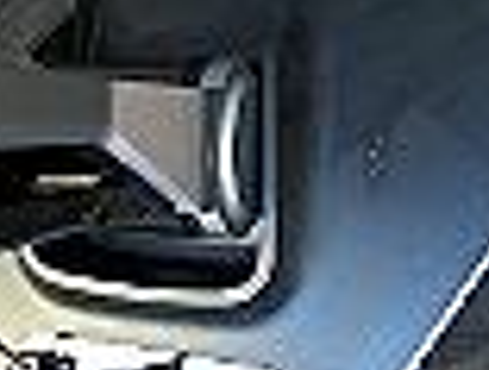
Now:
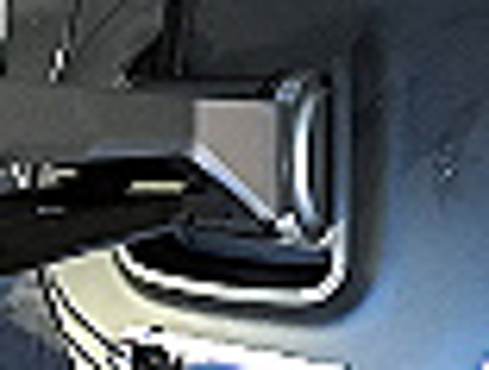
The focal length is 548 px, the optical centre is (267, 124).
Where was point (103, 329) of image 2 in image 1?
[0, 335]
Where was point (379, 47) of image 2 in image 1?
[309, 34]
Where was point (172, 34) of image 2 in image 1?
[85, 14]
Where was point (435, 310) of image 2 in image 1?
[363, 307]
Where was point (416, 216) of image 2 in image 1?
[345, 210]
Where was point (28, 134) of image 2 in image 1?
out of view
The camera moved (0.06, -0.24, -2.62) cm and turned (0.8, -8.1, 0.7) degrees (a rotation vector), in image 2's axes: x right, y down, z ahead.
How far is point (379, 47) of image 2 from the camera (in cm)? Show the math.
Match in image 1: (309, 34)
Lens distortion: small
With the camera's turn undone = (309, 34) rotated by (-0.8, 8.1, -0.7) degrees = (387, 39)
Parallax in x = 387 - 379 = 8 px, too small to triangulate
Depth by eye ~ 43.4 cm
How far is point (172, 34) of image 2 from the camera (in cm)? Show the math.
Match in image 1: (85, 14)
Lens distortion: small
With the camera's turn undone = (85, 14) rotated by (-0.8, 8.1, -0.7) degrees = (167, 27)
Parallax in y = 27 - 34 = -7 px, too small to triangulate
Depth by eye ~ 53.8 cm
